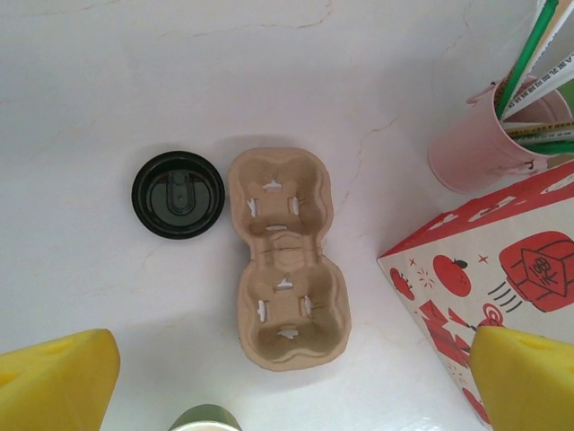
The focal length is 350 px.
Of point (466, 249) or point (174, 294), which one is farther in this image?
point (174, 294)

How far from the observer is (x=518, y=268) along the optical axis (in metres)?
0.23

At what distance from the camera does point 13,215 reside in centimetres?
33.9

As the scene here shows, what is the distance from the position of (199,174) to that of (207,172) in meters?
0.02

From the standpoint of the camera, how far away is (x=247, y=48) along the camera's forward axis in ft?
1.45

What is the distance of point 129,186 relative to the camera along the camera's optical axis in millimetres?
367

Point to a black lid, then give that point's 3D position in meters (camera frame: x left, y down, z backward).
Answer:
(178,194), at (0.113, -0.021, -0.366)

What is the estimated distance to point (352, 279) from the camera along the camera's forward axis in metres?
0.39

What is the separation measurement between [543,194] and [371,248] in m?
0.20

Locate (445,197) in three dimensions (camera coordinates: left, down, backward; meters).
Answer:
(-0.197, -0.022, -0.438)

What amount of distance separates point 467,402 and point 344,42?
0.46 metres

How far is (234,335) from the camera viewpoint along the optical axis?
1.141 feet

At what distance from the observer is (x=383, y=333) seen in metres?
0.38

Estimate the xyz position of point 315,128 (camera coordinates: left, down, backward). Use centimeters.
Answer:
(-3.4, -10.4, -42.9)

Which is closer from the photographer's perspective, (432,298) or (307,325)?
(432,298)

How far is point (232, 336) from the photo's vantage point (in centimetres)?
34.7

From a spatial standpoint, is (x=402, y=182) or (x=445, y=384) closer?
(x=445, y=384)

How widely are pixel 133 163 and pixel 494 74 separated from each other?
512 mm
